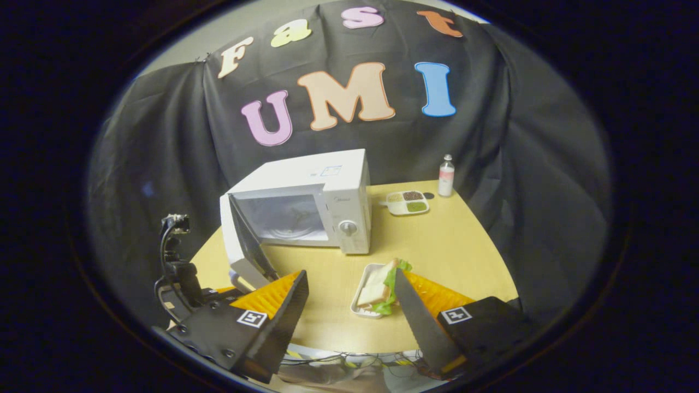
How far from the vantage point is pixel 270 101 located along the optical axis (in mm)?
644

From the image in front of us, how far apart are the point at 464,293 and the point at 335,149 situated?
0.781 metres

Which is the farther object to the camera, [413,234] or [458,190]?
[458,190]

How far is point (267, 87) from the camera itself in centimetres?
59.6

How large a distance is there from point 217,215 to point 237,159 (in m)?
0.451

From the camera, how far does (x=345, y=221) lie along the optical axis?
420 millimetres

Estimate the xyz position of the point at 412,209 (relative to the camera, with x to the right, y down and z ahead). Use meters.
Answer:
(0.230, 0.039, 0.622)

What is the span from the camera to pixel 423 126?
25.12 inches

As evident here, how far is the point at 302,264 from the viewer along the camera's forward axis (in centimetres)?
49.2

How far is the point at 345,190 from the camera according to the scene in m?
0.375

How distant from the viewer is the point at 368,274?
40.8 cm

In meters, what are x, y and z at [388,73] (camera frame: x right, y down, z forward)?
(0.154, -0.577, 0.509)

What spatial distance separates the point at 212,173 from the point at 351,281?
3.456ft

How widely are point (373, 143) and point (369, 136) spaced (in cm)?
4.4

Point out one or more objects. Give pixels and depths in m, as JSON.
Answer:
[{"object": "worktop", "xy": [453, 256], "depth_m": 0.409}, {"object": "control knob", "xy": [347, 228], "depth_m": 0.425}, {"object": "small bottle", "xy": [446, 176], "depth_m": 0.605}, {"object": "small white tray", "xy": [361, 306], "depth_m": 0.308}, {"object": "divided dish", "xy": [407, 202], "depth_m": 0.667}, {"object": "microwave oven", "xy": [306, 202], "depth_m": 0.718}]

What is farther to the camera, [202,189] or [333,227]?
[202,189]

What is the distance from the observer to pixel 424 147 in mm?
697

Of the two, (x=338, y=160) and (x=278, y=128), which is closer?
(x=338, y=160)
